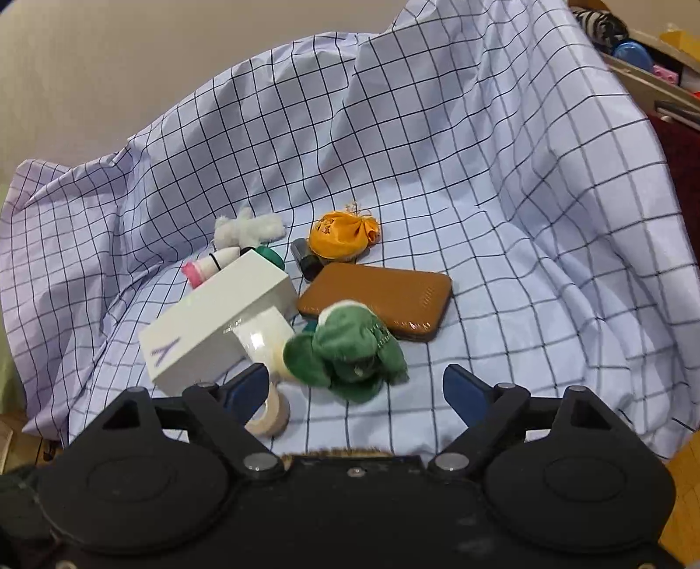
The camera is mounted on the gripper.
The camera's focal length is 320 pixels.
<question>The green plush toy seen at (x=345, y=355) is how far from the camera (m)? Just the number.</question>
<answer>0.21</answer>
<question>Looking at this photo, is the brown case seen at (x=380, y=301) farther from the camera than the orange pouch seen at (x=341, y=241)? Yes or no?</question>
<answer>No.</answer>
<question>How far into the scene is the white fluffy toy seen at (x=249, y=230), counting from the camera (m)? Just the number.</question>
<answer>0.45</answer>
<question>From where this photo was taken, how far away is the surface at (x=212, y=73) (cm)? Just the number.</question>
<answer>40</answer>
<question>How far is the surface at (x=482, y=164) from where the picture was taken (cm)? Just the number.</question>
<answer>39</answer>
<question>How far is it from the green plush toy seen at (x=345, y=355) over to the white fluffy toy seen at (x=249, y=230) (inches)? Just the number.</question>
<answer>12</answer>
